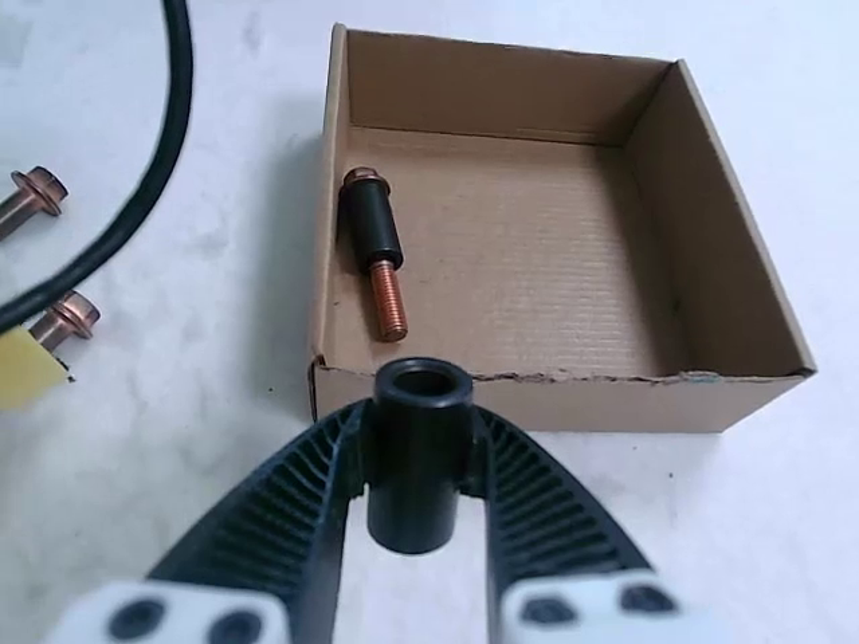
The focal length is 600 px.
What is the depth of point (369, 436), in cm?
12.7
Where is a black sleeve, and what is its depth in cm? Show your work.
Location: (419, 458)
Opposite edges: (426, 358), (426, 553)
Apparent span = 553 - 358 = 195 px
Real span ≈ 4.4 cm
Depth = focal length · real span / apparent span = 600 · 4.4 / 195 = 13.5 cm
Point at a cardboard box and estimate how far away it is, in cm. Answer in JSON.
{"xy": [644, 389], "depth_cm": 19.5}
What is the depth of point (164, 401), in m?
0.209
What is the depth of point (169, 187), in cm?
26.3
